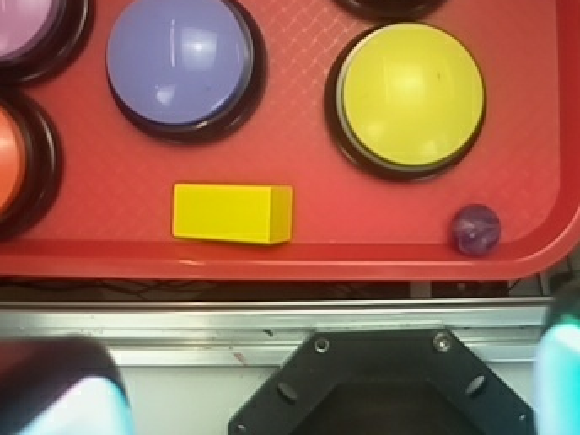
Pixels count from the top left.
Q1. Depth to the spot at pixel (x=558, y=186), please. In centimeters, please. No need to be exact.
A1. The scene depth at the spot at pixel (x=558, y=186) is 30 centimetres.

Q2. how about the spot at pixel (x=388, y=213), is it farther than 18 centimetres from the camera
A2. yep

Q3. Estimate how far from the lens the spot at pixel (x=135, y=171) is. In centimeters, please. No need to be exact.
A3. The distance from the camera to the spot at pixel (x=135, y=171) is 31 centimetres.

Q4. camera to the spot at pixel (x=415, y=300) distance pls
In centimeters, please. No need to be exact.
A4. The distance from the camera to the spot at pixel (x=415, y=300) is 30 centimetres.

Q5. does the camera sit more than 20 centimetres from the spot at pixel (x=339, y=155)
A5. yep

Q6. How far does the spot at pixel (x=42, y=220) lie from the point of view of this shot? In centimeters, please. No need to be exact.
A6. In camera coordinates, the spot at pixel (x=42, y=220) has a depth of 31 centimetres.

